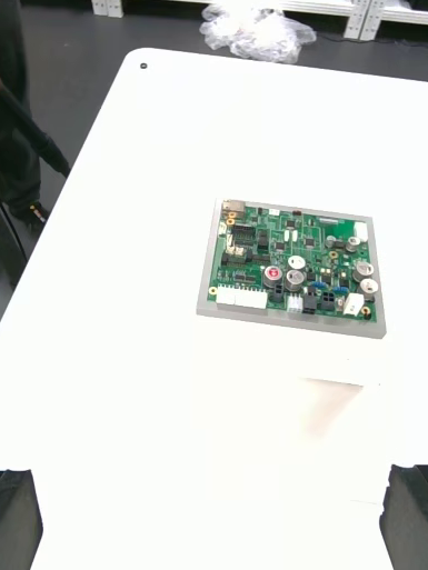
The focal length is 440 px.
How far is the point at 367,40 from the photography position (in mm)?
2618

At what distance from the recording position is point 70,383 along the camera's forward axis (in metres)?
0.545

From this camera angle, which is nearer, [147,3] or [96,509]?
[96,509]

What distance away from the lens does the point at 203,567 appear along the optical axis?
1.448 ft

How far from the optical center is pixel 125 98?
90.2 centimetres

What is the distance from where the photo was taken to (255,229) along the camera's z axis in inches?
20.31

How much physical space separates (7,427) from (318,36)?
9.293ft

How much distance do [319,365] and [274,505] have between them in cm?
17.7

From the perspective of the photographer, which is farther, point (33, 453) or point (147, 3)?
point (147, 3)

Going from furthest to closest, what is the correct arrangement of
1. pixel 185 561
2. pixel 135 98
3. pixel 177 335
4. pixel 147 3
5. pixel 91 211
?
1. pixel 147 3
2. pixel 135 98
3. pixel 91 211
4. pixel 177 335
5. pixel 185 561

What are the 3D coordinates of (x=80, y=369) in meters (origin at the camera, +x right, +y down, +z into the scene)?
(-0.169, 0.108, 0.557)

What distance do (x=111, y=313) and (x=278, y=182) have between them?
37.8cm

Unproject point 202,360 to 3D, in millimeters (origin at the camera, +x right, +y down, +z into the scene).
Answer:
(-14, 99, 571)

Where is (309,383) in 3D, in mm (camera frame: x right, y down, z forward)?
(123, 128, 560)

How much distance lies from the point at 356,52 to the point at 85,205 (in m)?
2.416

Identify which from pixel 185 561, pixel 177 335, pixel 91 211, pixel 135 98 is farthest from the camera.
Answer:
pixel 135 98

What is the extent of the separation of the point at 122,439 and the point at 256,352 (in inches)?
7.79

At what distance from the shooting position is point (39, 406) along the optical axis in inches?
20.75

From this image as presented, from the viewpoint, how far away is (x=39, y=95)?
2.077 m

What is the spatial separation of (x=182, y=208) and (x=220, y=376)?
302 millimetres

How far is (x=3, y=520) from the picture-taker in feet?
0.279

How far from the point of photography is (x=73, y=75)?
2181 millimetres

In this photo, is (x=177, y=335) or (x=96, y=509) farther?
(x=177, y=335)
